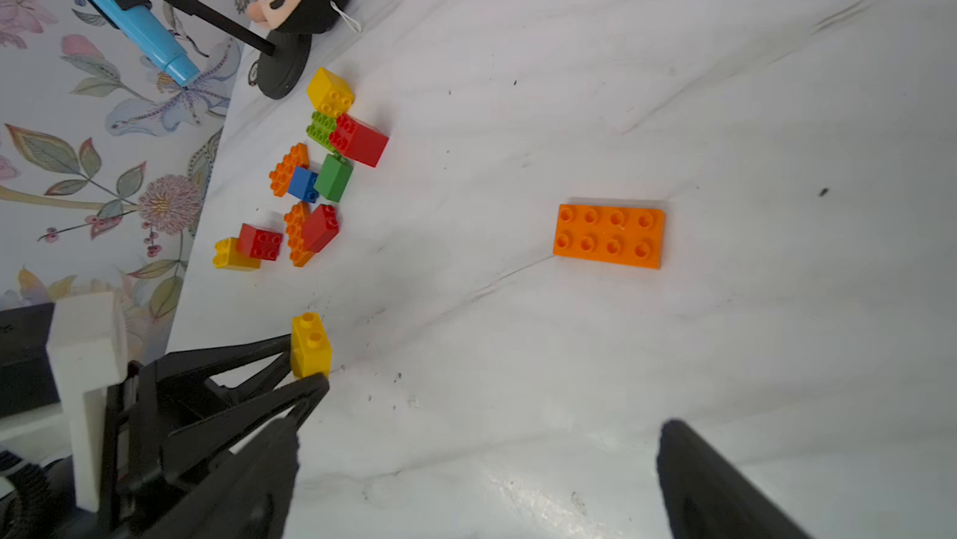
> If both were identical tools, which would look smaller to this wrist camera, the orange brick located at (597,234) or the blue brick located at (301,189)?
The blue brick
> If you slide a card upward over the picture from the bottom, which of the small yellow lego brick located at (309,338) or the blue brick located at (301,189) disappears later?
The blue brick
> If you cut out the green brick located at (337,170) and the orange brick located at (597,234) and pasted them in a row keeping their left-to-right order, which would be leftmost, the green brick located at (337,170) or the orange brick located at (597,234)?
The green brick
> In standard image coordinates, where y grows downward, which of the small yellow lego brick located at (309,338) or the blue brick located at (301,189) has the smaller y value?
The blue brick
> Does moving the small yellow lego brick located at (309,338) rightward, as the camera sees it, eat into the gap between it and the orange brick located at (597,234)?
Yes
> Would the lens need a longer focus distance for the blue brick located at (301,189) than for the orange brick located at (597,234)?
Yes
